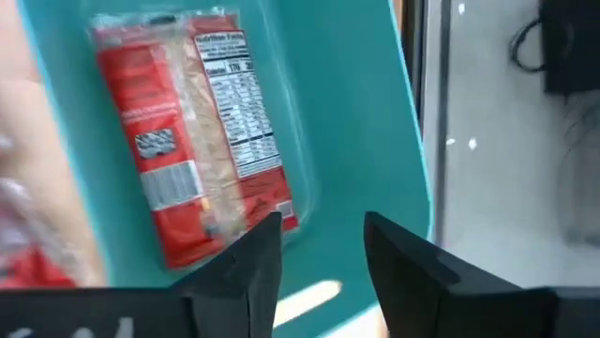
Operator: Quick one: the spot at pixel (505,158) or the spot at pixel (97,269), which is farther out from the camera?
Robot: the spot at pixel (505,158)
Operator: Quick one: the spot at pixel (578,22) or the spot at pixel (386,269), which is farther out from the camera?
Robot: the spot at pixel (578,22)
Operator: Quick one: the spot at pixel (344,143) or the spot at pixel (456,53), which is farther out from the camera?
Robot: the spot at pixel (456,53)
